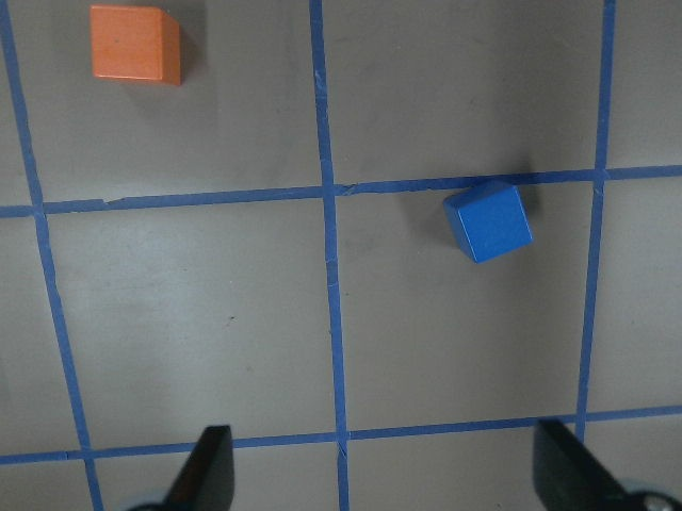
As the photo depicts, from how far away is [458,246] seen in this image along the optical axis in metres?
0.440

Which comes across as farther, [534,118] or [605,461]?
[605,461]

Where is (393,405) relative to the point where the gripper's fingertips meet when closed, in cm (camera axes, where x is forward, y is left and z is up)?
(31.6, -3.4, -8.8)

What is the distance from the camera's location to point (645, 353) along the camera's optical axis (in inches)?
18.69

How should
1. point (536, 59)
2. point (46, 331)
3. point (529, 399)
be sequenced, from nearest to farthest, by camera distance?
point (536, 59)
point (46, 331)
point (529, 399)

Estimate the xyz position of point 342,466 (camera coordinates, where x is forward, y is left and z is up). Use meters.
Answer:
(0.489, 0.005, -0.213)

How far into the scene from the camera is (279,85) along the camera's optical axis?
0.402 m

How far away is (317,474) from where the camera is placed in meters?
0.489

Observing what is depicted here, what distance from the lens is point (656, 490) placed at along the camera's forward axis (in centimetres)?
51.3

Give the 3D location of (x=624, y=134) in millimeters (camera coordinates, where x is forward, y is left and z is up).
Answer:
(424, -240, 102)

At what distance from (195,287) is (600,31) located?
0.406m

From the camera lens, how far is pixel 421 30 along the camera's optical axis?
397mm

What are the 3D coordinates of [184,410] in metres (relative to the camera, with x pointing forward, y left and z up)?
(0.467, 0.154, -0.150)

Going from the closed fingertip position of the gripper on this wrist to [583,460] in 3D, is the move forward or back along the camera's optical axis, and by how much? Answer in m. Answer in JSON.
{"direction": "back", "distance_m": 0.041}

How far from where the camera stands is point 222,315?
446 mm

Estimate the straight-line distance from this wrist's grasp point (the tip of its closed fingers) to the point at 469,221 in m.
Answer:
0.255

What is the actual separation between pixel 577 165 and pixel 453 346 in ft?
0.642

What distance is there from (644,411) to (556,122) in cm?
30.3

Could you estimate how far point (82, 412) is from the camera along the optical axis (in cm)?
46.2

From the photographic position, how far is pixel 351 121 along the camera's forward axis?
16.20 inches

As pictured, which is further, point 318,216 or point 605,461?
point 605,461

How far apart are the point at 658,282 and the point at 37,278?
561mm

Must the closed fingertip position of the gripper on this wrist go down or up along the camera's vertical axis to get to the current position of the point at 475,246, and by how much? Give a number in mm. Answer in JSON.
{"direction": "up", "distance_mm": 65}

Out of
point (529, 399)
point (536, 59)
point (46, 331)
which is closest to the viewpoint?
point (536, 59)

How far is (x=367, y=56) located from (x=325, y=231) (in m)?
0.149

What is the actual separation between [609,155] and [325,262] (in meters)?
0.264
